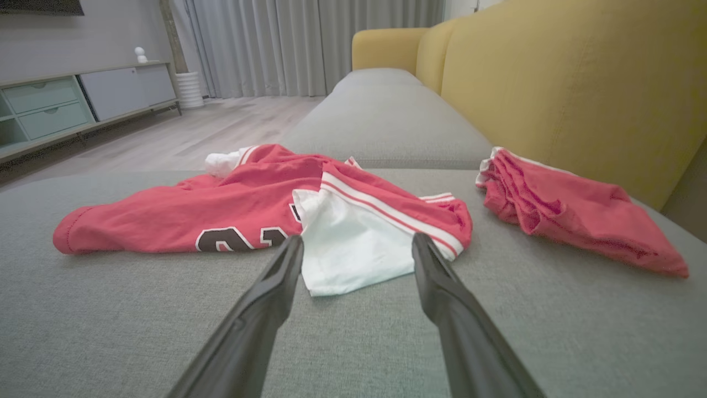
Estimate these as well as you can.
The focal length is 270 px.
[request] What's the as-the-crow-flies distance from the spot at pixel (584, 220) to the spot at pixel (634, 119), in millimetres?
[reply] The distance of the spot at pixel (584, 220) from the spot at pixel (634, 119) is about 399 millimeters.
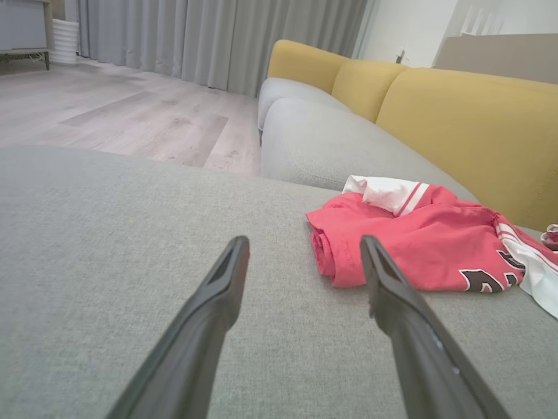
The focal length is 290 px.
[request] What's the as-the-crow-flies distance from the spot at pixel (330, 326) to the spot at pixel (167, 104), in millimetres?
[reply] The distance of the spot at pixel (330, 326) from the spot at pixel (167, 104) is about 2372 millimeters.
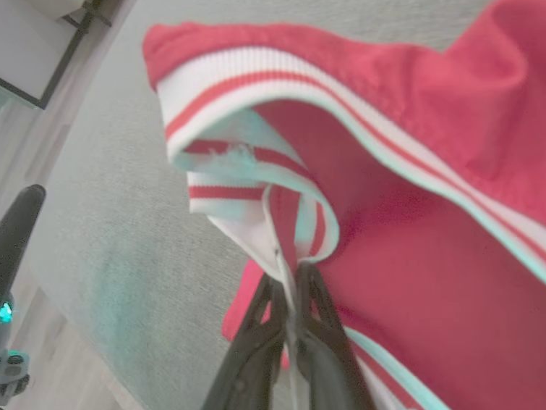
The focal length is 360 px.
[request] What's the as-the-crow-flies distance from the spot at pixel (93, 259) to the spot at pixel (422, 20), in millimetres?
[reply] The distance of the spot at pixel (93, 259) from the spot at pixel (422, 20) is about 308 millimeters.
